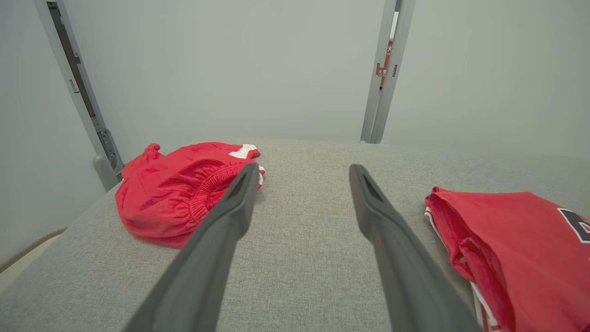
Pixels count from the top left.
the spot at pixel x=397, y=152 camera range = 18.1 inches.
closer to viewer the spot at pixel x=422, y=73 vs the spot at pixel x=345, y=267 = The spot at pixel x=345, y=267.
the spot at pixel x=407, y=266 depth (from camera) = 2.4 inches.
